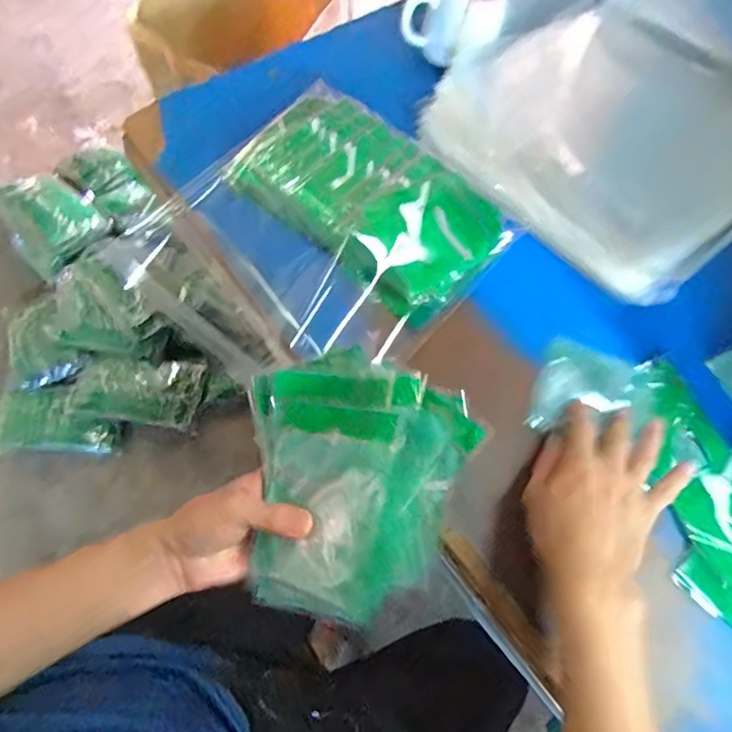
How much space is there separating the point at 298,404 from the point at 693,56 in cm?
73.9

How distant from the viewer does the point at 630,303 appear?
52.4cm

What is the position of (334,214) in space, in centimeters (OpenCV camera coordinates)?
(-3.1, -14.7, 49.8)

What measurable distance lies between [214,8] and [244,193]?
1.921ft

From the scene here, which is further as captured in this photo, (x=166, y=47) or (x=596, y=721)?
(x=166, y=47)

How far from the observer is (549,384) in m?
0.477

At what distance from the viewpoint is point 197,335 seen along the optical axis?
1.133 meters

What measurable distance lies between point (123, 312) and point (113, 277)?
0.087 metres

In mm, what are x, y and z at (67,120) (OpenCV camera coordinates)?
(-899, -739, 1546)

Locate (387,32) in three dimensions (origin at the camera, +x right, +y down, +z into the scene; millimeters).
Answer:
(27, -425, 653)

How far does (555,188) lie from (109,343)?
96.9cm

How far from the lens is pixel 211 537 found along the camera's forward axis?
0.384 meters

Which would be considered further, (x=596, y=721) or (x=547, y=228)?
(x=547, y=228)

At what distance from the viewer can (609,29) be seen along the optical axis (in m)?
0.697

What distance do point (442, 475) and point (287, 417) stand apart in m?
0.129

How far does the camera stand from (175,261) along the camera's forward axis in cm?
112.9

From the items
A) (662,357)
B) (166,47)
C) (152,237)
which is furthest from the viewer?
(152,237)

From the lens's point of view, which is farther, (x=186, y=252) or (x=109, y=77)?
(x=109, y=77)

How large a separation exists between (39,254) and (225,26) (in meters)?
0.737

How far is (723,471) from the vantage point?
457 mm

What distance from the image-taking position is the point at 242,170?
51.2cm

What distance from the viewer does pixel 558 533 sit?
36.6 cm

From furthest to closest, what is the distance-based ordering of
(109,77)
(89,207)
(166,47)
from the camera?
(109,77) → (89,207) → (166,47)
